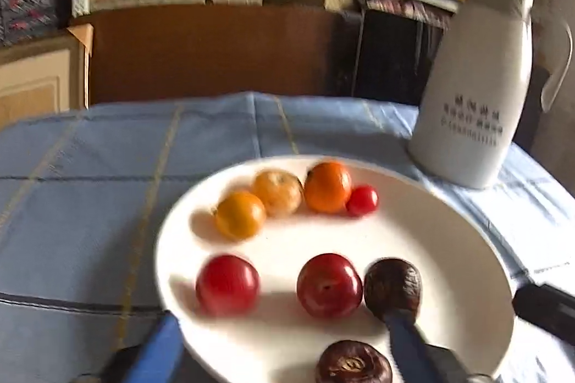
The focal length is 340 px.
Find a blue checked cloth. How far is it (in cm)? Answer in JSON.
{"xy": [24, 276], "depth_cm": 20.4}
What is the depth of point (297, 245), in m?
0.264
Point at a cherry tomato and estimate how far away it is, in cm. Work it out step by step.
Location: (330, 283)
Endpoints: (296, 285), (361, 285)
Apparent span = 361 - 296 = 65 px
Real span ≈ 3.8 cm
Distance = focal length × real span / apparent span = 340 × 3.8 / 65 = 19.9 cm
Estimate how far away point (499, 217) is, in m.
0.352
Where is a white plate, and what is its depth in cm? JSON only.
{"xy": [262, 355], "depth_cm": 18.5}
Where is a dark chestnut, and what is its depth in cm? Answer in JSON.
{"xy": [354, 375], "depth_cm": 15.4}
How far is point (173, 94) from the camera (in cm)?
98.9
